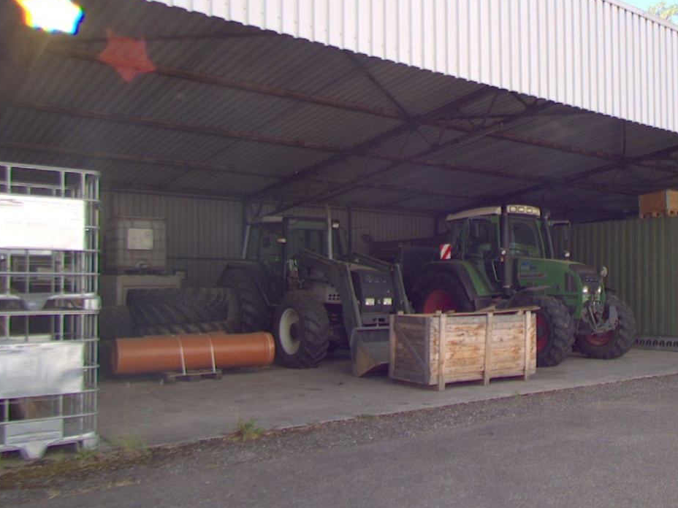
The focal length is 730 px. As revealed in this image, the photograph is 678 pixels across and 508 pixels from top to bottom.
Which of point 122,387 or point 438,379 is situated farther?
point 122,387

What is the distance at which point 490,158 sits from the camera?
19.9 metres

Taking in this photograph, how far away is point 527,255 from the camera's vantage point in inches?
538

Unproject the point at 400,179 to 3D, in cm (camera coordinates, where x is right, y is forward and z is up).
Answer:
(188, 2207, 218)

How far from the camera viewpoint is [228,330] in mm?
12903

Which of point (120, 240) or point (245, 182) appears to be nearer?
point (120, 240)

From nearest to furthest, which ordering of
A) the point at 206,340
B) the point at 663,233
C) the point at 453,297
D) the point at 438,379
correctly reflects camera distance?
the point at 438,379 → the point at 206,340 → the point at 453,297 → the point at 663,233

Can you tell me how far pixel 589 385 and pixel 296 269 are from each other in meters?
5.90

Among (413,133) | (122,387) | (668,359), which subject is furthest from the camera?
(413,133)

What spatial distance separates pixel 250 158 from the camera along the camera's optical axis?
19101 millimetres

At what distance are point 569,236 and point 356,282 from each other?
16.0ft

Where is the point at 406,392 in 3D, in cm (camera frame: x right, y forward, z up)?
(87, 924, -171)

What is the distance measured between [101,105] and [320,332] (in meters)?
6.49

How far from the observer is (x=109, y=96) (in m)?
14.6

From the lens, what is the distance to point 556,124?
663 inches

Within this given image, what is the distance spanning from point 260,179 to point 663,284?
37.8 feet

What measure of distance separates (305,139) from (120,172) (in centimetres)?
549

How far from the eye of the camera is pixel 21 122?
15906 millimetres

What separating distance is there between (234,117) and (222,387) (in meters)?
7.19

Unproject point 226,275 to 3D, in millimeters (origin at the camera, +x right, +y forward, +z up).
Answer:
(-2167, 14866, -416)

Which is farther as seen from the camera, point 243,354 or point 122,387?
point 243,354

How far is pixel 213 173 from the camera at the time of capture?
67.5 feet

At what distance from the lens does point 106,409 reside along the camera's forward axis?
28.4 ft
